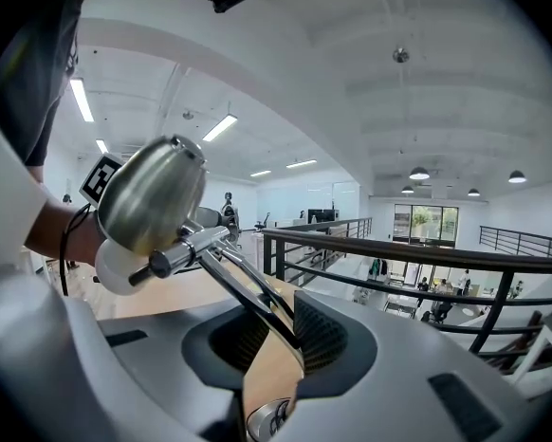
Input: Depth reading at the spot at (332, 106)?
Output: 1.9m
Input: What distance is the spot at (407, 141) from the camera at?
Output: 3.1m
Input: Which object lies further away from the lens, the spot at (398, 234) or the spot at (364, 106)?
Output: the spot at (398, 234)
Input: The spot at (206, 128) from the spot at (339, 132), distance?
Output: 3.7m
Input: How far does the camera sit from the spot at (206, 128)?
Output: 3.7m
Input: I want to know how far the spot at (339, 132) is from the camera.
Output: 2.2m
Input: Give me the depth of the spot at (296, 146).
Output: 5.0m
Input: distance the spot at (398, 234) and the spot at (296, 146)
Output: 6.6m
